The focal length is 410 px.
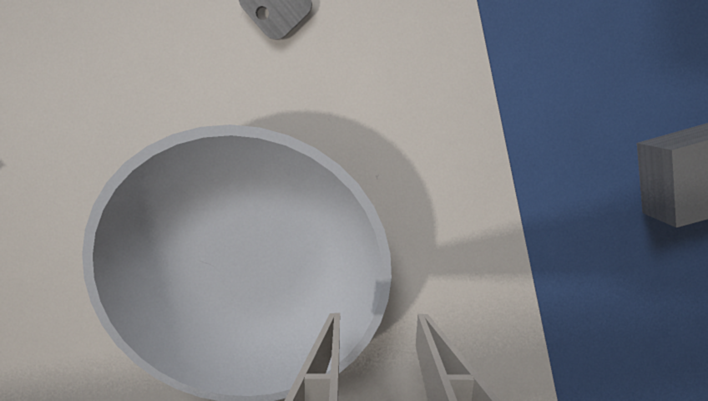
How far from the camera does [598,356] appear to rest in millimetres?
171

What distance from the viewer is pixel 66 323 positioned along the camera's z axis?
0.508 ft

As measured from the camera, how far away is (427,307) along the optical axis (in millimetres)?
160

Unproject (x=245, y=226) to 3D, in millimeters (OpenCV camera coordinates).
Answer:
(-38, 9, 143)

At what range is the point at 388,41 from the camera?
13.2 centimetres

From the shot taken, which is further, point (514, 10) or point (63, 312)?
point (63, 312)

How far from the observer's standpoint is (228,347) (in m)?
0.149

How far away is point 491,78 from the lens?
137 mm

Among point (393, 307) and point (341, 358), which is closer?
point (341, 358)

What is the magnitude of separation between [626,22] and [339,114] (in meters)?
0.099

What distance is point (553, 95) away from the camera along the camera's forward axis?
0.459 feet

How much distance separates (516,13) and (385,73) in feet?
0.150

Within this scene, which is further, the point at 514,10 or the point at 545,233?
the point at 545,233

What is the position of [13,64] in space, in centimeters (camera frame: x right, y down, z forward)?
(-10.7, -4.3, 12.9)

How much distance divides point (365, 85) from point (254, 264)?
0.073 metres

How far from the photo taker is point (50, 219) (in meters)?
0.144
